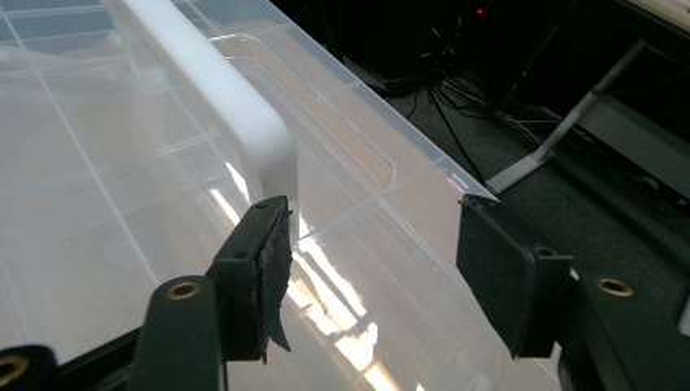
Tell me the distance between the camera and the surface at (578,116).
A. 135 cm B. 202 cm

A

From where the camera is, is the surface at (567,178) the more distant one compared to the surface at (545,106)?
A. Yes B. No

B

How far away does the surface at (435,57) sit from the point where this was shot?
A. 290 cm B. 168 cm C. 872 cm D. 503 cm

B

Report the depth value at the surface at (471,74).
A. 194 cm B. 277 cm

A

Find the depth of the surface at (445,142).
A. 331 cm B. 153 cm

B

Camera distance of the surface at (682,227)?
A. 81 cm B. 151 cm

B

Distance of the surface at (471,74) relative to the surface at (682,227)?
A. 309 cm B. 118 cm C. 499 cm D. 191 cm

B

